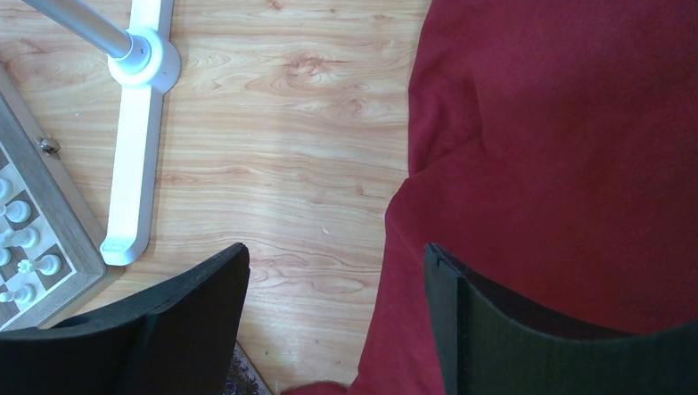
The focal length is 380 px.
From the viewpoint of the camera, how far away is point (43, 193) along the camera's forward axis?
0.347 metres

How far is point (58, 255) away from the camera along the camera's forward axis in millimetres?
338

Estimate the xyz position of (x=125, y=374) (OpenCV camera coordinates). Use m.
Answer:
(-0.039, 0.031, 0.067)

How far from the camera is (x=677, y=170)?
0.128 metres

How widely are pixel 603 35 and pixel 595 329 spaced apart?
0.428 ft

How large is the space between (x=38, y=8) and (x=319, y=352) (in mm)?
324

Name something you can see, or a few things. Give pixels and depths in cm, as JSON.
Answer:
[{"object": "red garment", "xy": [583, 123], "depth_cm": 17.2}]

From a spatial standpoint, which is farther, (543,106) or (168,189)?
(168,189)

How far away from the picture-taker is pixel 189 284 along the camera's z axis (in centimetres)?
9.8

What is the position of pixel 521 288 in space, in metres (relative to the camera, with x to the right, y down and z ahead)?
(0.082, 0.043, 0.181)

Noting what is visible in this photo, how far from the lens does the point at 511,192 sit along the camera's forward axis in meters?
0.233

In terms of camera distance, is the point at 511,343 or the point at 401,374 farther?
the point at 401,374

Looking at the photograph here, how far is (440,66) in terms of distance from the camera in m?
0.294

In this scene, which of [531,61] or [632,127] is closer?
[632,127]

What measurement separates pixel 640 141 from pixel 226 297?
0.158m

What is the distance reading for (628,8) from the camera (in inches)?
5.34

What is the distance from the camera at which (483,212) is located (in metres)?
0.238

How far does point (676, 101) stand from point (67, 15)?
0.354 meters
